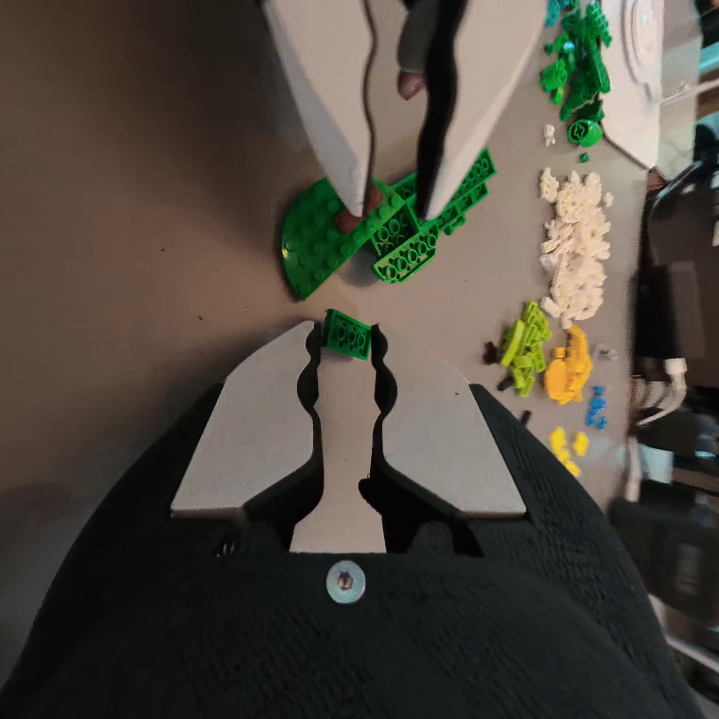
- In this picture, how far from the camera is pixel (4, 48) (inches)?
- 3.4 inches
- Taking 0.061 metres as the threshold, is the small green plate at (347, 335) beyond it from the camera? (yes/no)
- yes
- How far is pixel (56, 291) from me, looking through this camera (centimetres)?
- 9.7 centimetres
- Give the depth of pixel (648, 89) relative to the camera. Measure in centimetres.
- 36.5 centimetres
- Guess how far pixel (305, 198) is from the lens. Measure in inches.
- 5.3 inches
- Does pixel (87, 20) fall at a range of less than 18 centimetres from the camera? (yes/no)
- yes
